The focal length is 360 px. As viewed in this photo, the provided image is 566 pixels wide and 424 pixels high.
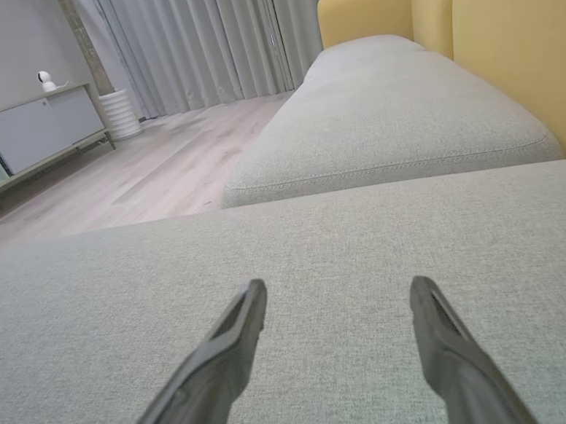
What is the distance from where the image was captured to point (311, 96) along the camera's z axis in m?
0.968

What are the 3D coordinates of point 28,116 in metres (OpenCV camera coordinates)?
(-1.495, -0.552, 2.397)

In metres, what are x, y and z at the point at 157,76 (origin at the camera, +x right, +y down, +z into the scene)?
(-1.210, -1.319, 3.921)

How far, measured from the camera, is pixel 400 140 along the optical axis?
55.8 centimetres

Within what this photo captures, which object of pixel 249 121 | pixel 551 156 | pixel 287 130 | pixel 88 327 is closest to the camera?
pixel 88 327

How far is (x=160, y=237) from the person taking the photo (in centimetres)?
38.9

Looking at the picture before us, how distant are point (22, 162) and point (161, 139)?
0.934 meters

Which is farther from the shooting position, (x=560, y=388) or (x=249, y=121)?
(x=249, y=121)

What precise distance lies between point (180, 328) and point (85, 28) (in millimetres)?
3888

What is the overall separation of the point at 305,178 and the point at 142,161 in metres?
2.161

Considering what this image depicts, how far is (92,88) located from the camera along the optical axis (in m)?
2.951

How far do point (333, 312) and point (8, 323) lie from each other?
0.273 m

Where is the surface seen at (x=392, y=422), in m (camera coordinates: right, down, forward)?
(0.047, 0.092, 0.142)

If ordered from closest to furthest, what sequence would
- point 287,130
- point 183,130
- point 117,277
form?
point 117,277 < point 287,130 < point 183,130

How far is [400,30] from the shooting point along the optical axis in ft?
8.127

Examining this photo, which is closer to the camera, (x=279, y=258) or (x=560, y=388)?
(x=560, y=388)

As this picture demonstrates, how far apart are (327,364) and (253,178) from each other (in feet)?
1.510

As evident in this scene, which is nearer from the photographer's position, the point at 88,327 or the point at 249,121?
the point at 88,327

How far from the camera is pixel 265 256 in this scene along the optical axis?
288 millimetres

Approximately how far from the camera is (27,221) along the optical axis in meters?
1.964

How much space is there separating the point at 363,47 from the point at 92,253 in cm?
178.1

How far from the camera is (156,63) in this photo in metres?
3.867

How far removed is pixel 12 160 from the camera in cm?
223.8
